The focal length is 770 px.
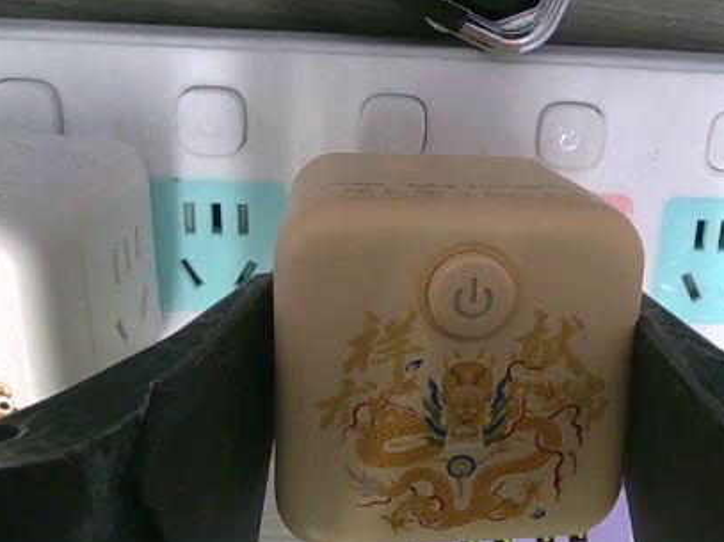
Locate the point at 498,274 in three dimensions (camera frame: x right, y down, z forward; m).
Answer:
(0.020, 0.000, 0.111)

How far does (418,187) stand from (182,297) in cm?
9.5

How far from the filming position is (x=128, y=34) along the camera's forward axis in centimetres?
17.7

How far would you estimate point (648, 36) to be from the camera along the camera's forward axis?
0.639 ft

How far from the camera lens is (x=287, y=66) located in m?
0.18

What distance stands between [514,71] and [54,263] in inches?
4.07

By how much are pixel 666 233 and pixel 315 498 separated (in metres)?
0.11

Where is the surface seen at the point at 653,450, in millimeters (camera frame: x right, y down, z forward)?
(43, 26, 110)

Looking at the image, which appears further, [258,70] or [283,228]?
[258,70]

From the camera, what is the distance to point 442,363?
0.379 ft

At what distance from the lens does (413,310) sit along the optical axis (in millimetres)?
113

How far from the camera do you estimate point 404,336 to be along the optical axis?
11.5cm

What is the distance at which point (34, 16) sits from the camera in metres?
0.20

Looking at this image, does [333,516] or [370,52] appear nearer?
[333,516]

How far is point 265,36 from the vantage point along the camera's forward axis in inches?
7.14

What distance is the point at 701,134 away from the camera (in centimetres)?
17.4

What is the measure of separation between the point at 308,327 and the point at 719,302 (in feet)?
0.41

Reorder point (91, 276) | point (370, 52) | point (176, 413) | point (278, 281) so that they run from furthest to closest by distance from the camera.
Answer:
point (370, 52)
point (91, 276)
point (278, 281)
point (176, 413)

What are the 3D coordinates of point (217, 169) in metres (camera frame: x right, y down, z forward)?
(-0.033, -0.024, 0.186)

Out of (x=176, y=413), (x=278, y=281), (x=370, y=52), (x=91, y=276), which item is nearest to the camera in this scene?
(x=176, y=413)

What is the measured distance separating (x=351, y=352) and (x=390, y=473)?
0.068 feet

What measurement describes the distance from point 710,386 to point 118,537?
0.07 metres

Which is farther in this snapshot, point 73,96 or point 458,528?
point 73,96
